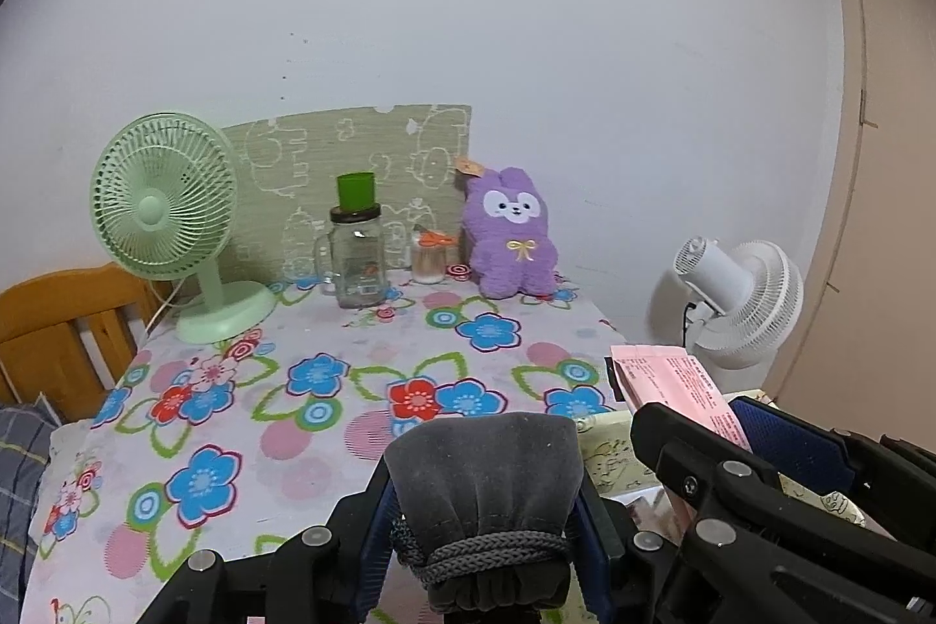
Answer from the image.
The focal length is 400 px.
Question: To slide the green desk fan away from the centre of the photo, which side of it should you push on, left or right?
A) left
B) right
Answer: B

Question: If the image were flipped left-to-right, on which side of the grey drawstring pouch would the green desk fan be, left or right?
A) left
B) right
Answer: B

Question: Reading the picture as a north-up map, is the purple plush bunny further north than the grey drawstring pouch?
A) yes
B) no
Answer: A

Question: Moving your eyes upward from the bottom of the picture, which do you hit first: the grey drawstring pouch or the purple plush bunny?
A) the grey drawstring pouch
B) the purple plush bunny
Answer: A

Question: Which statement about distance from the camera is true: the purple plush bunny is nearer or the green desk fan is nearer?
A) the green desk fan is nearer
B) the purple plush bunny is nearer
Answer: A

